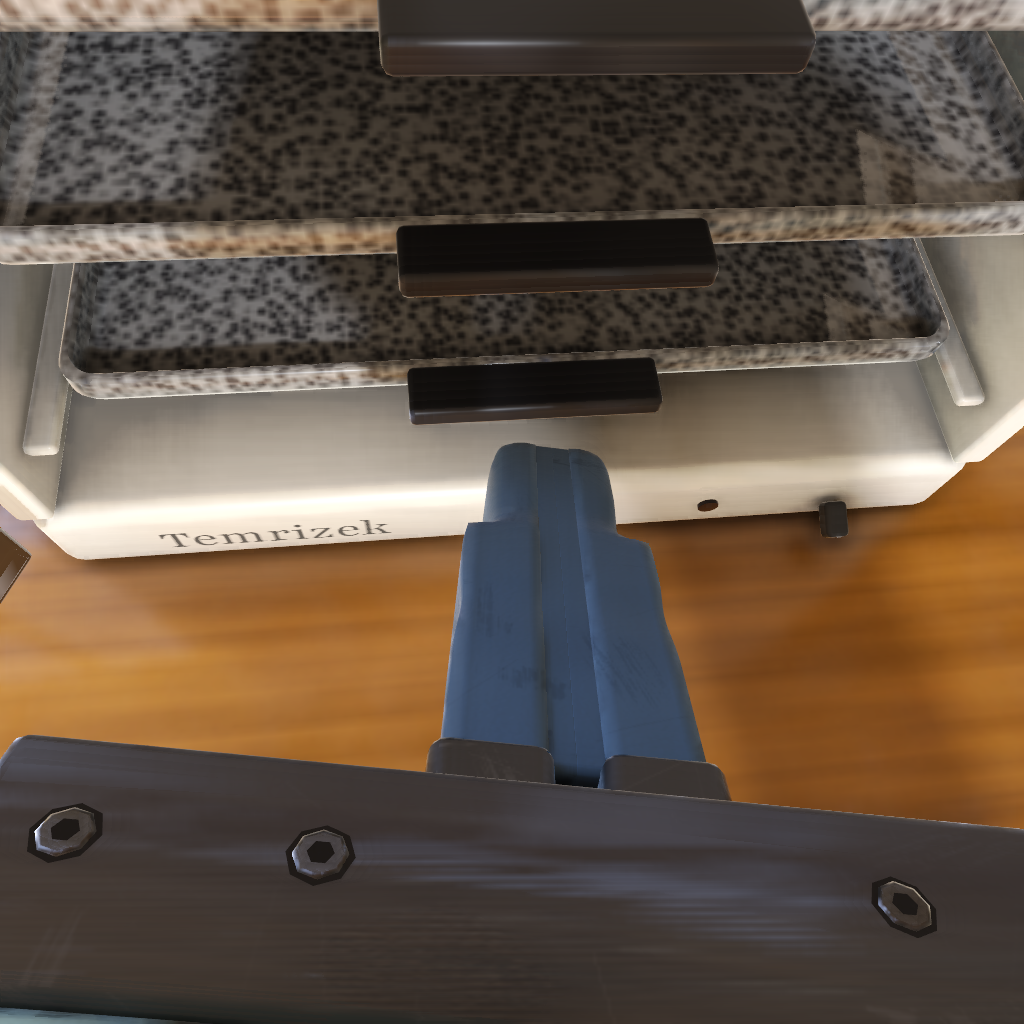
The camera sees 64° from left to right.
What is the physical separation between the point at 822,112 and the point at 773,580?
16.6cm

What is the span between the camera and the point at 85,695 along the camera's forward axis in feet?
0.94

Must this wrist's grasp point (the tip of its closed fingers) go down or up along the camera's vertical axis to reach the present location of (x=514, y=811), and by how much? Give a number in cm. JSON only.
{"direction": "down", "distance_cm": 2.3}

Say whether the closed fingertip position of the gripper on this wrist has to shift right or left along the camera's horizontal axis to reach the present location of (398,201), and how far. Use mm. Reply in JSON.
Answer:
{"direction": "left", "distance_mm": 35}

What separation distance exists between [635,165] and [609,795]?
0.668 ft

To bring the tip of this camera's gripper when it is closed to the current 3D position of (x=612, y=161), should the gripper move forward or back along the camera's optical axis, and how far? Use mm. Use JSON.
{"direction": "forward", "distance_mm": 75}

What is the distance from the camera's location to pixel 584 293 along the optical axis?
285mm

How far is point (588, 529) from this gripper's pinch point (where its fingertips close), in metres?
0.03

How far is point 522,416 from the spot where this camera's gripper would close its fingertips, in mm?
107

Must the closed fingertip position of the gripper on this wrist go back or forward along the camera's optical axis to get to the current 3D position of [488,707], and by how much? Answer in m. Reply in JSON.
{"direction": "back", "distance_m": 0.067}

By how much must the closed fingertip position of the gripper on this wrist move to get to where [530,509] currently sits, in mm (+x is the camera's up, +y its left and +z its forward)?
(0, 2, -28)

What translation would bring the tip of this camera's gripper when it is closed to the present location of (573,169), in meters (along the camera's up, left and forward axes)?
(0.095, -0.012, 0.073)

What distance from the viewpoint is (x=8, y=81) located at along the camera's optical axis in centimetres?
22.0

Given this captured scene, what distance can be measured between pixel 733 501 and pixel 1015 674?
12.6cm

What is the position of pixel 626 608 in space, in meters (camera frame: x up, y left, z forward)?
(-0.012, -0.015, 0.106)

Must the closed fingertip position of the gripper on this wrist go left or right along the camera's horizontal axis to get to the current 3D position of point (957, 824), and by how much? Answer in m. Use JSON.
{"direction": "right", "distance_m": 0.032}

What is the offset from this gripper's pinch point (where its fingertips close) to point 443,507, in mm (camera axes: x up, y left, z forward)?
(2, 30, 138)

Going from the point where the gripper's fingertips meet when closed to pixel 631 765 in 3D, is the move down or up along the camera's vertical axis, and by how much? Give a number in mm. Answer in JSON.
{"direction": "down", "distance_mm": 25}

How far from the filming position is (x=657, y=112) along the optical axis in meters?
0.24

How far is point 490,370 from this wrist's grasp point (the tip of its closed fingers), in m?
0.11
